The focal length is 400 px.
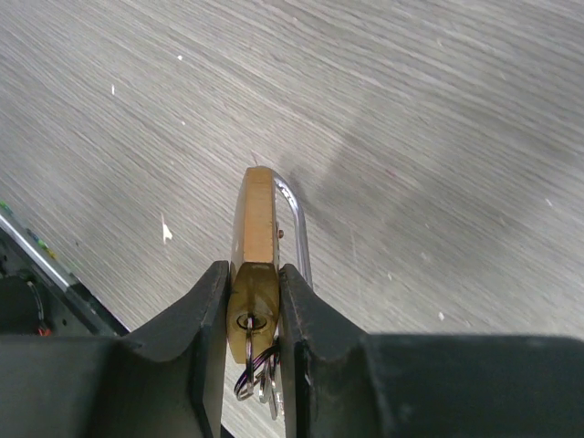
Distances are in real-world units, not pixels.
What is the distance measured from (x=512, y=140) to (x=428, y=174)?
41 millimetres

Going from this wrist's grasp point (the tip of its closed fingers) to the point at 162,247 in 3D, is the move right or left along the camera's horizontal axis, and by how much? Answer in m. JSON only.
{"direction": "left", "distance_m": 0.085}

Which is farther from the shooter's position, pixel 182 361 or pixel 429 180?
pixel 429 180

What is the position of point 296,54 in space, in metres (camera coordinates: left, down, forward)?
(-0.002, -0.100, 0.241)

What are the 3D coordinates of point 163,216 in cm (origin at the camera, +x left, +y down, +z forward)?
(9.8, -0.2, 29.5)

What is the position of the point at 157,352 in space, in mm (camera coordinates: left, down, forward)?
(23, 22, 64)

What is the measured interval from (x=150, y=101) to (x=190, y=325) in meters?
0.247

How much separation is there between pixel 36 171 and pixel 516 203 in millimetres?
381

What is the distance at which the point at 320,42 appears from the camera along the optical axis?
234 millimetres

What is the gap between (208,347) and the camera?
0.090 meters

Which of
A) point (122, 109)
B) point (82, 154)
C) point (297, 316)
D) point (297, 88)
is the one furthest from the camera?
point (82, 154)

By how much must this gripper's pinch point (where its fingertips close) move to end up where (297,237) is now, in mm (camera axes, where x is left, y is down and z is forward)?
(-18, -8, 98)

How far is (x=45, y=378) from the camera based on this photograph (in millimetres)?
30

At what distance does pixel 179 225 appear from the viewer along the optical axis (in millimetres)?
290

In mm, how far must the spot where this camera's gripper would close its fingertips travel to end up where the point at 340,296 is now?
108

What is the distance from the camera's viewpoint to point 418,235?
225mm

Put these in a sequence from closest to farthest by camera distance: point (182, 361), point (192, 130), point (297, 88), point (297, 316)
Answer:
1. point (182, 361)
2. point (297, 316)
3. point (297, 88)
4. point (192, 130)

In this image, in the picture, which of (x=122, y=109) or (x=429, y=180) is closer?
(x=429, y=180)

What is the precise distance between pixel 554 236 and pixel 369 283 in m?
0.095

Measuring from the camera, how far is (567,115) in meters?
0.193

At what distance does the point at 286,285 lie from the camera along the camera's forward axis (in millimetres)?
117

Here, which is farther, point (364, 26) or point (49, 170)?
point (49, 170)

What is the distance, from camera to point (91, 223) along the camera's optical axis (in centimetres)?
32.8

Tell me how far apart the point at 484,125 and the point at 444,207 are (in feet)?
0.148

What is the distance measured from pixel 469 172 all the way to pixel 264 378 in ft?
0.497

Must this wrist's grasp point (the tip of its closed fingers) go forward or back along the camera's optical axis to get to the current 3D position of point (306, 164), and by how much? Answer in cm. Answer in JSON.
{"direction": "forward", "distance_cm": 9.8}

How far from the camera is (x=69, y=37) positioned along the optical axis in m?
0.314
